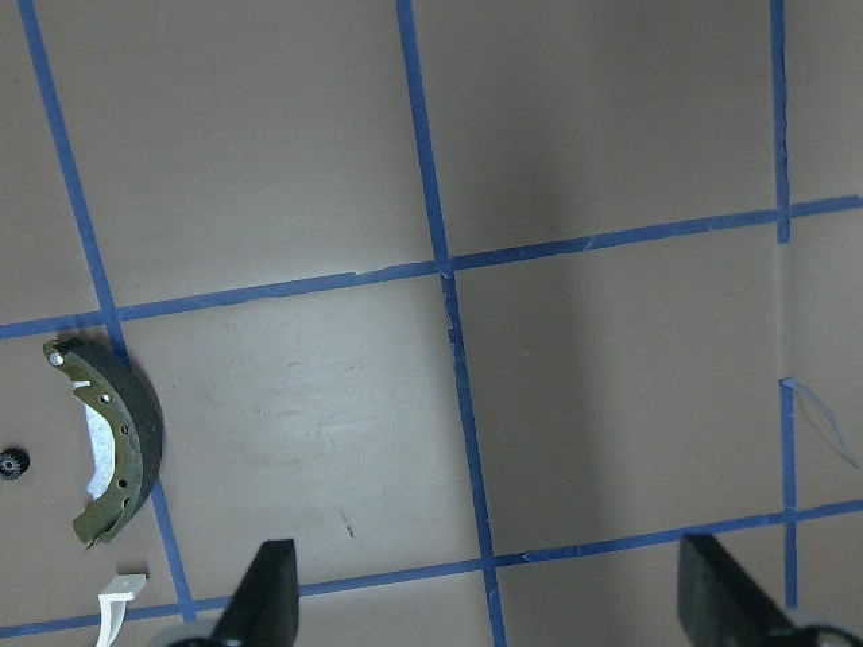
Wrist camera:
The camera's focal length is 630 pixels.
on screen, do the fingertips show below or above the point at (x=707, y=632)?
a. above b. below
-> a
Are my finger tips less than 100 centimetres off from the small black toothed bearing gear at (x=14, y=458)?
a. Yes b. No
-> a
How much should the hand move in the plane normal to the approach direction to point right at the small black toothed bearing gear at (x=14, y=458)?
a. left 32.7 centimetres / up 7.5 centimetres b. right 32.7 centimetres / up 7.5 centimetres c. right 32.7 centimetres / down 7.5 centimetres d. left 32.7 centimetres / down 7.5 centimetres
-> d
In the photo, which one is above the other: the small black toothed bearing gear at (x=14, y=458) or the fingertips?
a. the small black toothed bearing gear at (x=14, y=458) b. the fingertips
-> a
